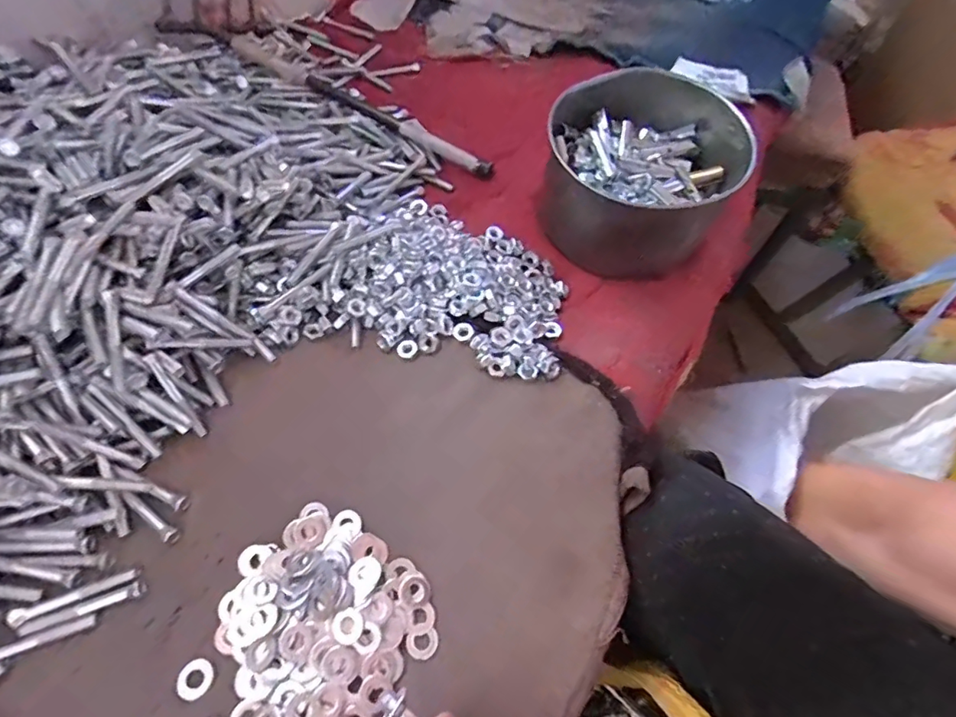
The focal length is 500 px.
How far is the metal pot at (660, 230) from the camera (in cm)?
37.8
